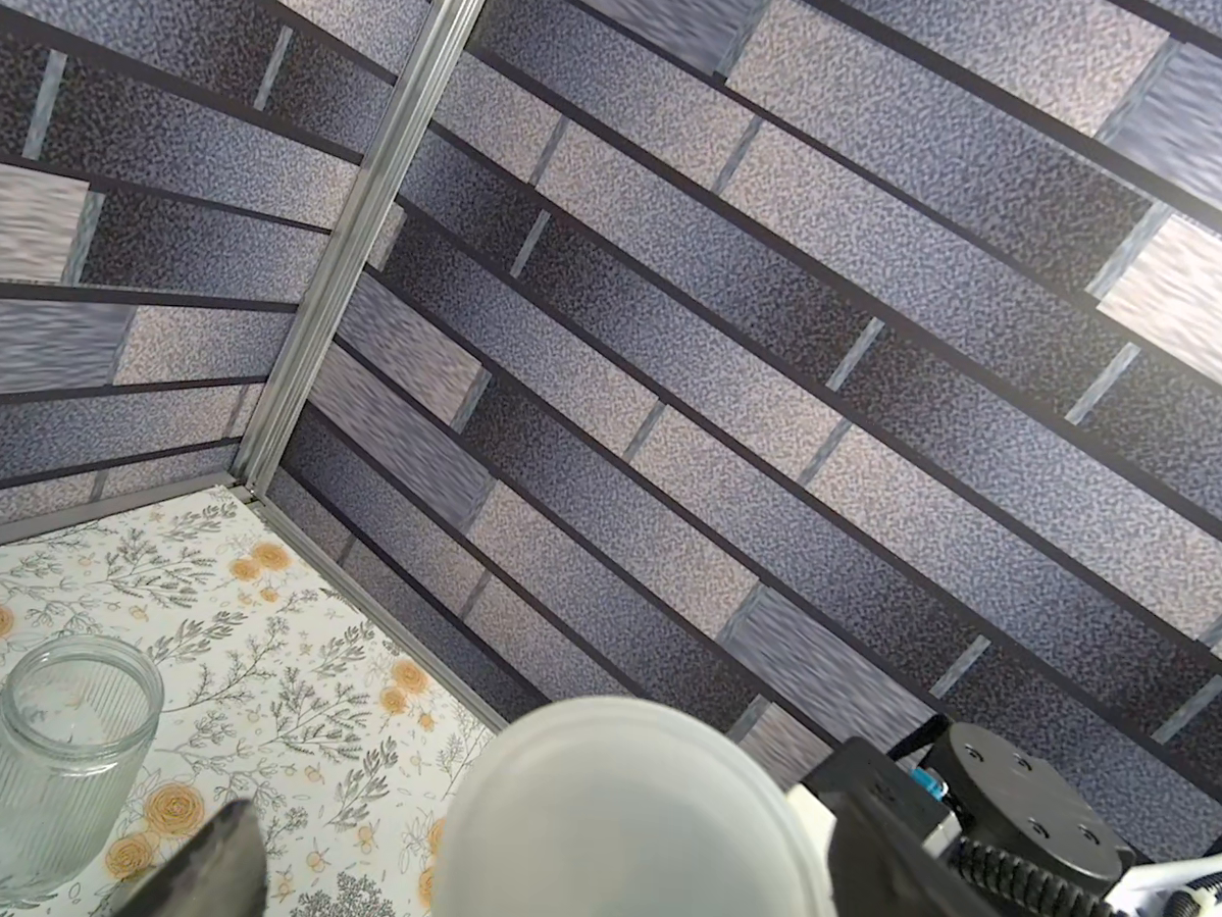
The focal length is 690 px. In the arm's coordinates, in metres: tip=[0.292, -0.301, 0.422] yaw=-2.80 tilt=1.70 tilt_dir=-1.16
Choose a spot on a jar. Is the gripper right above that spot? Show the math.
Jar: at (75, 712)
Where the gripper would land: (539, 823)
Error right in the image ≈ -0.140 m
Error up in the image ≈ 0.227 m
Image right, in the arm's axes = (cos(yaw), sin(yaw)) = (cos(-2.80), sin(-2.80)) = (-0.942, -0.335)
Image up, in the arm's axes = (-sin(yaw), cos(yaw)) = (0.335, -0.942)
Move = error right × image right + error up × image up = -0.140 × (-0.942, -0.335) + 0.227 × (0.335, -0.942) = (0.208, -0.167) m
New position = tip + move = (0.292, -0.301) + (0.208, -0.167) = (0.500, -0.468) m
Length of the move = √(0.208² + (-0.167)²) = 0.267 m
Lined up (within 0.02 m)? 0.267 ≥ 0.02, so no
